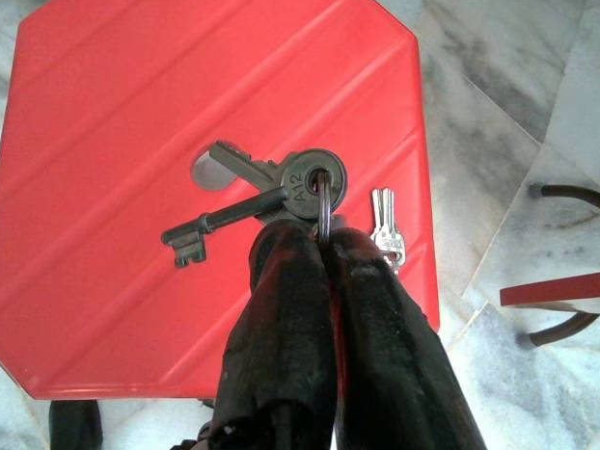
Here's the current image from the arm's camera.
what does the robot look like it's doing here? It seems to be picking up or putting down a bunch of keys by its ring.
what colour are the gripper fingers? black
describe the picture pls A black gripper is at the ring of some dark metal keys over a red stool top, with a smaller set of silver keys beside it and a marble-look floor below.
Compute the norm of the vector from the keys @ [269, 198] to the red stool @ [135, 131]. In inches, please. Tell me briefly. The 3D distance between the keys @ [269, 198] and the red stool @ [135, 131] comes to 7.0 inches.
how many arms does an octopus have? An octopus has eight arms.
